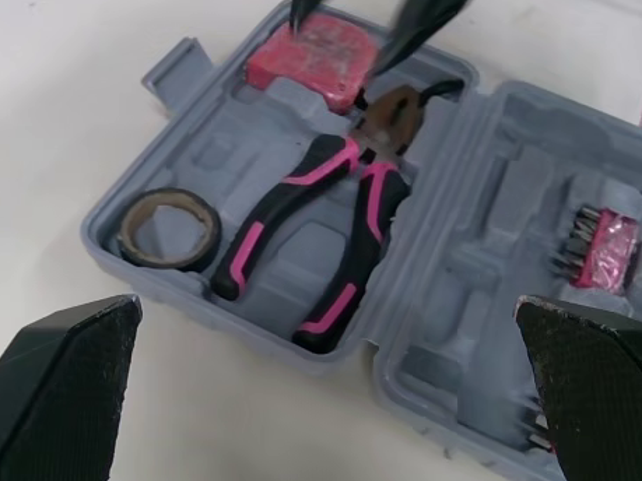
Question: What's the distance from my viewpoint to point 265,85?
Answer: 0.292 m.

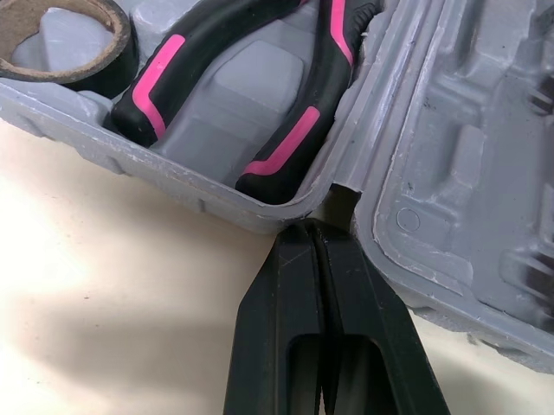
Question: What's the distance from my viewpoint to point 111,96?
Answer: 0.096 m.

